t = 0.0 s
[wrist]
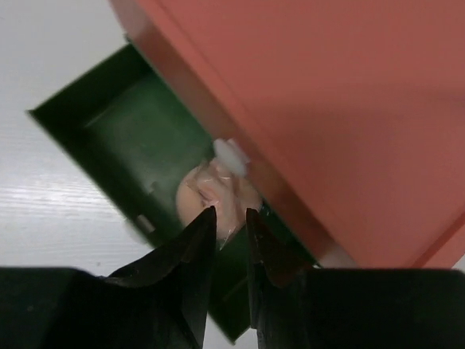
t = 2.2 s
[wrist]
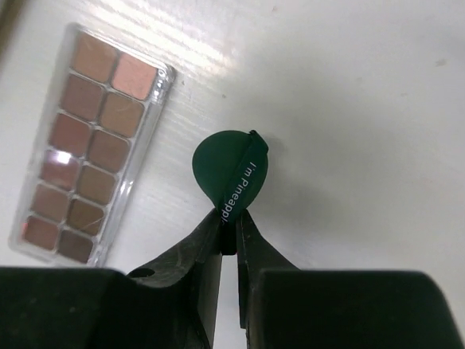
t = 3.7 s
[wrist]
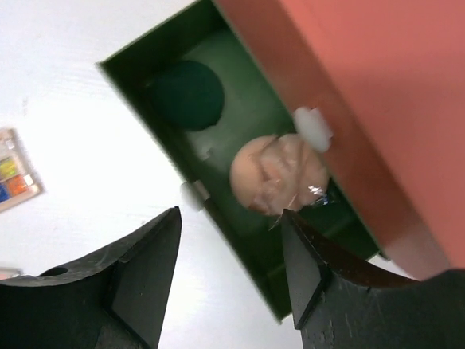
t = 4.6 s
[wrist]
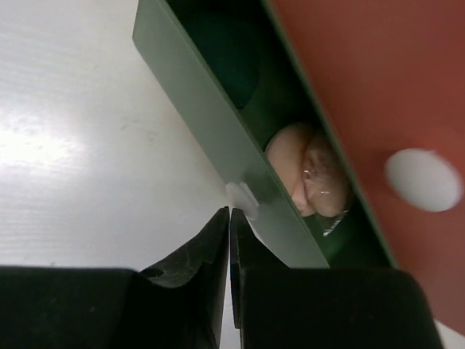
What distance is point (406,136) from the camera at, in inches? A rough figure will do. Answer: ~4 in
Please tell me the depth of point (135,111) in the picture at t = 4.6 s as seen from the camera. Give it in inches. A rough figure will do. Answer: ~9 in
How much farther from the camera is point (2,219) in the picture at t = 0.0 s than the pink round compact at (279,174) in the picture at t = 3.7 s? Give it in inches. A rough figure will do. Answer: 4 in
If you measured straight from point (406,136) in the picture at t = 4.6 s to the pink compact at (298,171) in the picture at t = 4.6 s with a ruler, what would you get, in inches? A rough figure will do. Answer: ~4 in
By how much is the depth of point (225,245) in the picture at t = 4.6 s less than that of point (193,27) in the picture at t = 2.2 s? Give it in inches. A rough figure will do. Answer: 2 in
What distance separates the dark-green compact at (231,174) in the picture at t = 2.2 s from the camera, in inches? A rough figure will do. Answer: ~5 in
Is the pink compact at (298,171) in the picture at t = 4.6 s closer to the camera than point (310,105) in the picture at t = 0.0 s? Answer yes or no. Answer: no
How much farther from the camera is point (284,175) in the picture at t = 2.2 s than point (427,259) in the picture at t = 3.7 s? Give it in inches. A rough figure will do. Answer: 2 in
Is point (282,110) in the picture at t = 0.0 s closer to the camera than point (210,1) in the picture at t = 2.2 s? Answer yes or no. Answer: yes
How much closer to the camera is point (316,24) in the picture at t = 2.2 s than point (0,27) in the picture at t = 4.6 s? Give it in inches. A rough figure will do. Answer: 2 in
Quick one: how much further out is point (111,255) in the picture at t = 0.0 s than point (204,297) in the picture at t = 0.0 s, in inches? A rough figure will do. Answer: ~7 in
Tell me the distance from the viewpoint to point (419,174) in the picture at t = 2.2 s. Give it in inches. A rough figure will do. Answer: ~7 in
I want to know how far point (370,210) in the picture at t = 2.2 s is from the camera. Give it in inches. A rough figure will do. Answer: ~7 in
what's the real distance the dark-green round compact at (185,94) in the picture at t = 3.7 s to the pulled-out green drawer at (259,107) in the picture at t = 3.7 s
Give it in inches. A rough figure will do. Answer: ~2 in
